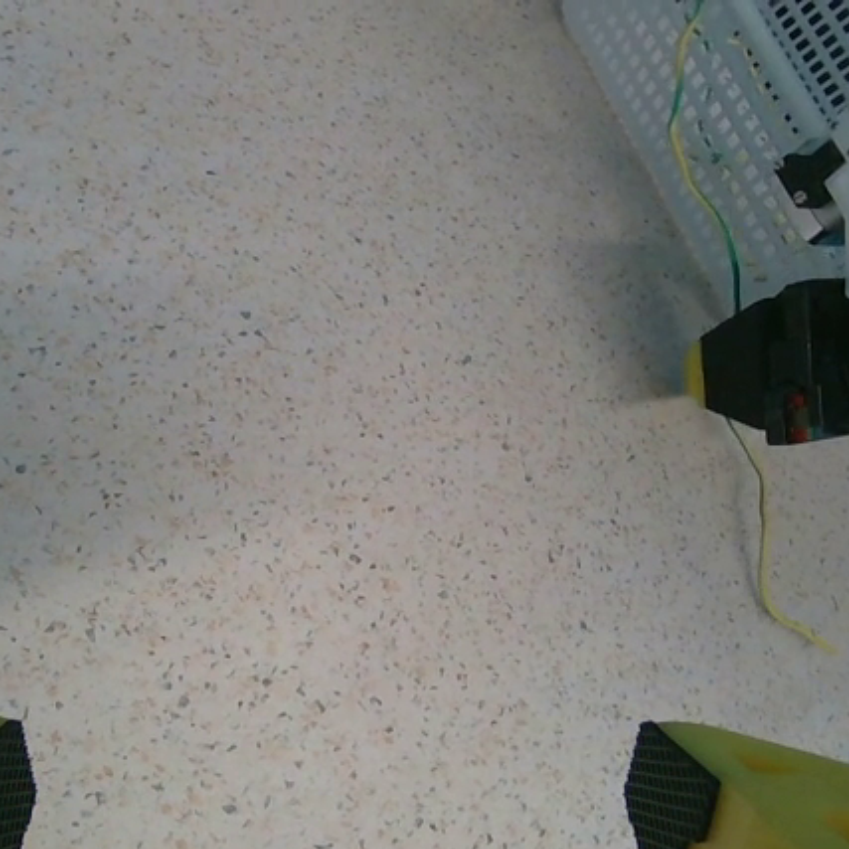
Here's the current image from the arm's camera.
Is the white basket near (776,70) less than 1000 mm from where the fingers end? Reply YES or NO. YES
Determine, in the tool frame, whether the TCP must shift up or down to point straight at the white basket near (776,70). up
